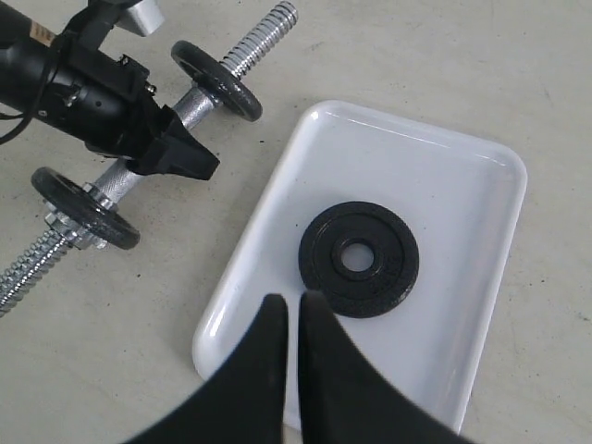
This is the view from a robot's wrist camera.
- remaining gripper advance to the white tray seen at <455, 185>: 26.3 centimetres.
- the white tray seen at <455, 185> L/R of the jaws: Right.
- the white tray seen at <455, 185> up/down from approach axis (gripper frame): Down by 4.8 centimetres.
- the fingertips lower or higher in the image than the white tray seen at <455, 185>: Lower.
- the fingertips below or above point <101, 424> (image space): Above.
